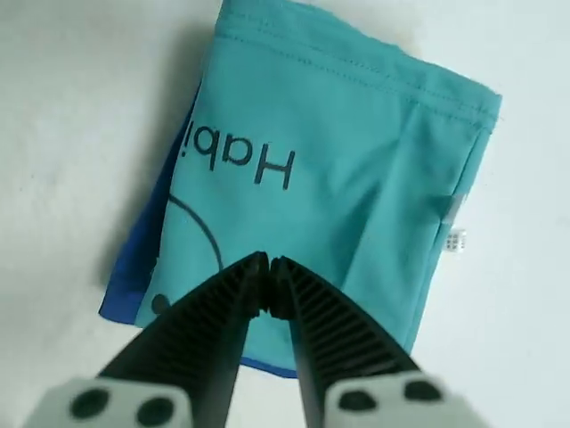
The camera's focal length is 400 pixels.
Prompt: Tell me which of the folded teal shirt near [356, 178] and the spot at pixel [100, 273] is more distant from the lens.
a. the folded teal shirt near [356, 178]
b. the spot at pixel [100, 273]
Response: b.

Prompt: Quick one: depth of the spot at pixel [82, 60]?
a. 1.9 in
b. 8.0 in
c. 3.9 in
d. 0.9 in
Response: b.

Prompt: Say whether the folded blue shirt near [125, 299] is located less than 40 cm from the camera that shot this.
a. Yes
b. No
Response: a.

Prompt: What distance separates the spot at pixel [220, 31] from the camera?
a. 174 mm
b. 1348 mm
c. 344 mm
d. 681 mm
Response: a.

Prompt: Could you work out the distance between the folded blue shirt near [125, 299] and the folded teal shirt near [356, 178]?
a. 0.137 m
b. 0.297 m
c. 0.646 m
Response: a.

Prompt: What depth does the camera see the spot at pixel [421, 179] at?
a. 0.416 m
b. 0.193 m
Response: b.

